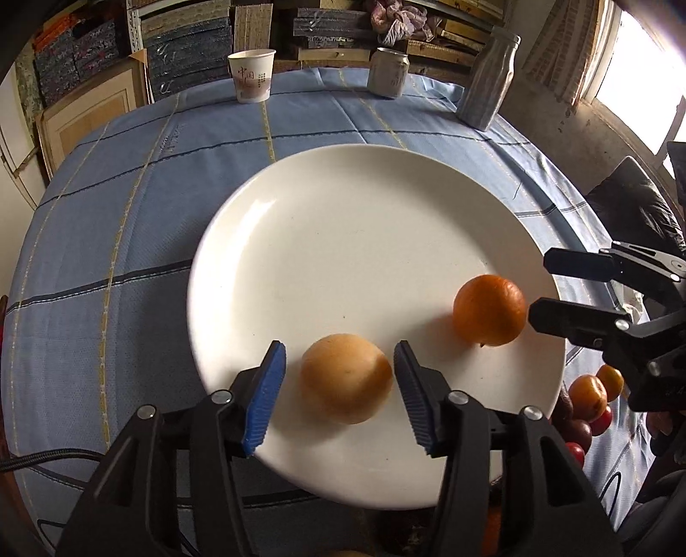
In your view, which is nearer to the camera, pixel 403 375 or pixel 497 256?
pixel 403 375

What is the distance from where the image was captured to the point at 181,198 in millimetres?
207

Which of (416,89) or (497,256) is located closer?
(497,256)

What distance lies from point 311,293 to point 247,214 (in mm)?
68

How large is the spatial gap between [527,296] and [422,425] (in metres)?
0.16

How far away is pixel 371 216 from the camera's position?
20.3 cm

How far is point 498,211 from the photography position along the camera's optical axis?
19.9 centimetres

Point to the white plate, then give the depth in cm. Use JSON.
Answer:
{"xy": [365, 214], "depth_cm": 20.3}

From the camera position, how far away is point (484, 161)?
0.30 m

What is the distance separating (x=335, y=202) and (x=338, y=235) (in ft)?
0.11

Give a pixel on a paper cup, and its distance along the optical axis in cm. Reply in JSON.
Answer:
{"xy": [252, 76], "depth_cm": 28.4}

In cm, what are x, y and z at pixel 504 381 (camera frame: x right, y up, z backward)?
(11.2, -6.8, -14.5)

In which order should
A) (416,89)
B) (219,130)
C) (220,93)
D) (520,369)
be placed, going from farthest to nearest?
(416,89)
(220,93)
(219,130)
(520,369)

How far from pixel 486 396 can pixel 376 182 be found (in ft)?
0.62

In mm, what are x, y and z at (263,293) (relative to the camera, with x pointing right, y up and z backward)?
(-47, -7, -157)

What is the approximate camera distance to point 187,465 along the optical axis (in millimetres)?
108

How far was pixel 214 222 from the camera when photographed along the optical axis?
146mm

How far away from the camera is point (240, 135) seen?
269 mm

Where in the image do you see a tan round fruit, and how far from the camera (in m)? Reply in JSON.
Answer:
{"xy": [346, 377], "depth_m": 0.108}

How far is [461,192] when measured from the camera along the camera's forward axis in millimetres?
212

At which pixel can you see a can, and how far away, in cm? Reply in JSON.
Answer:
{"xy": [389, 72], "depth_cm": 32.9}
